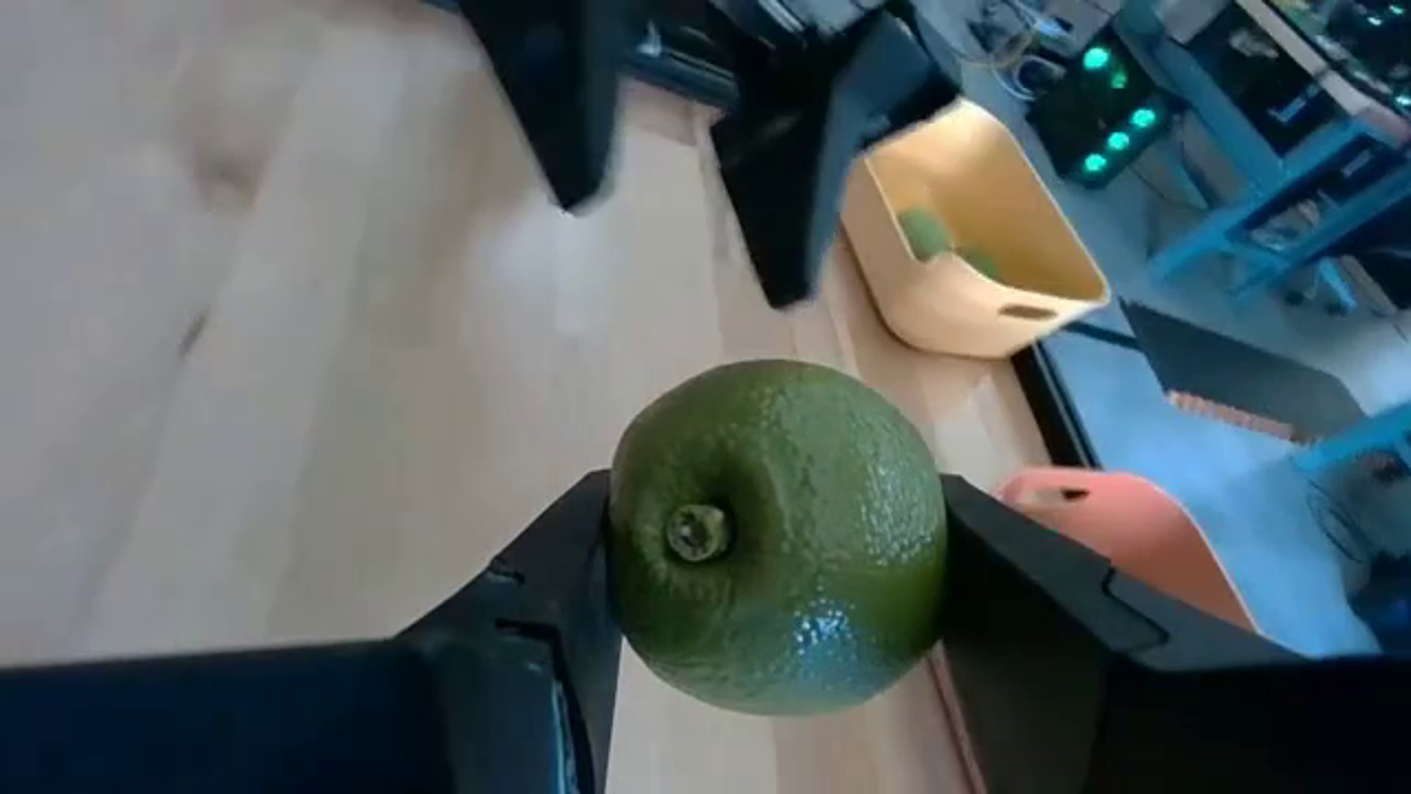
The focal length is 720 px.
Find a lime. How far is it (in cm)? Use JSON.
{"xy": [777, 567], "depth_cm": 7.9}
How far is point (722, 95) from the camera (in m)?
0.543
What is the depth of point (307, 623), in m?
0.240
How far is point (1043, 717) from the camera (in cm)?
7.4
